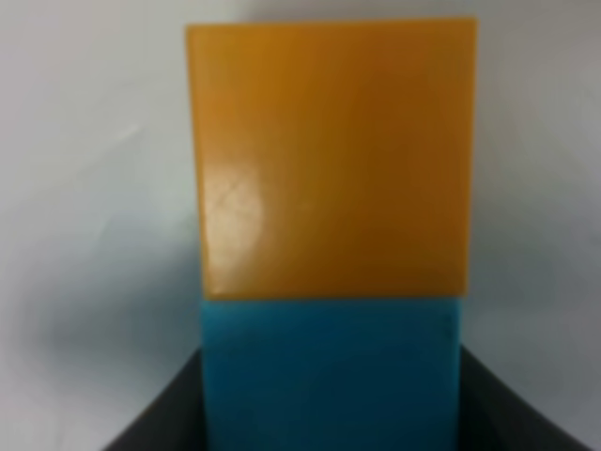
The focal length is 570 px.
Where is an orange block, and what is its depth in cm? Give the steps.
Position in the image: (332, 127)
Edges: (197, 162), (471, 156)
Size in pixels = √((471 - 197)² + (162 - 156)²) = 274 px
Real size ≈ 4.2 cm
Distance from the camera = focal length × real size / size in pixels = 570 × 4.2 / 274 = 8.7 cm
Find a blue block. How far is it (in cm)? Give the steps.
Position in the image: (312, 375)
Edges: (203, 374), (458, 374)
Size in pixels = 458 - 203 = 255 px
Real size ≈ 4.2 cm
Distance from the camera = focal length × real size / size in pixels = 570 × 4.2 / 255 = 9.4 cm
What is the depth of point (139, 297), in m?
0.130
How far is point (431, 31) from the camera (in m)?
0.083
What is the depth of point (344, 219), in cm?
8.8
